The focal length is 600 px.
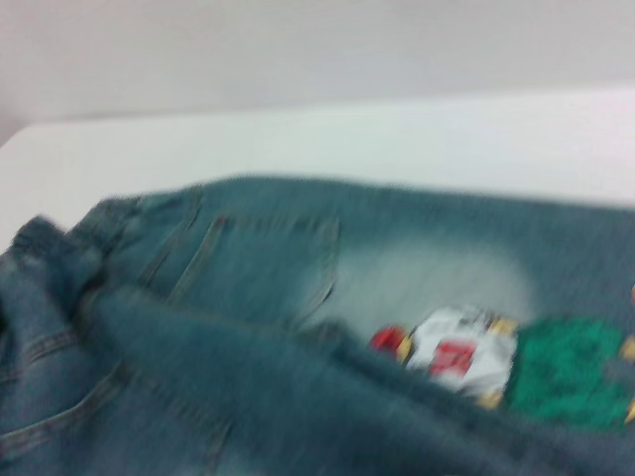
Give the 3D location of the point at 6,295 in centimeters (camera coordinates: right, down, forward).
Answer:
(-23.1, 4.0, 44.1)

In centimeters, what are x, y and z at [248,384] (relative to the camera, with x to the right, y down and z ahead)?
(-4.3, 8.3, 34.4)

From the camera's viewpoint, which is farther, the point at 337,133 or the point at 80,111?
the point at 80,111

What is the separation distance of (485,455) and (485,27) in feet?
1.054

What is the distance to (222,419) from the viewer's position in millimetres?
343

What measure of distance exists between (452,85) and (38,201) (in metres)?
0.467

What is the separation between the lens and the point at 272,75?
0.587 m

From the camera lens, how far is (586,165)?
15.77 inches

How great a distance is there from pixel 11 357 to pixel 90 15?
36.1 cm

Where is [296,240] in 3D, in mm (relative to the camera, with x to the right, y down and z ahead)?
(-21, 0, 439)

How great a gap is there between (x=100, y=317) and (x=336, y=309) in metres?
0.178

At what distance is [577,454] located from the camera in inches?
10.27

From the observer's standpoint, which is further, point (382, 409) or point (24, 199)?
point (24, 199)

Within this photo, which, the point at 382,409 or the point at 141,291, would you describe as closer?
the point at 382,409

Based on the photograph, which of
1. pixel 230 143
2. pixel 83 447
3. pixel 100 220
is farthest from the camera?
pixel 230 143

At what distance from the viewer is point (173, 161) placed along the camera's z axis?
0.621 m

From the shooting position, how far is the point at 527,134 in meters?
0.442

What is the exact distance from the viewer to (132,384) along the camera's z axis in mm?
390

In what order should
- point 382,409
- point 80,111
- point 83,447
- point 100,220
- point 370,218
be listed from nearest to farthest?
point 382,409 → point 83,447 → point 370,218 → point 100,220 → point 80,111

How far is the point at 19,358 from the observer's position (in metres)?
0.409

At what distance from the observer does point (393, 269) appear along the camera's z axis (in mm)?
389

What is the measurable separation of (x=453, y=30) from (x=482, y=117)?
0.071m

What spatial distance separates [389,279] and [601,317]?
125mm
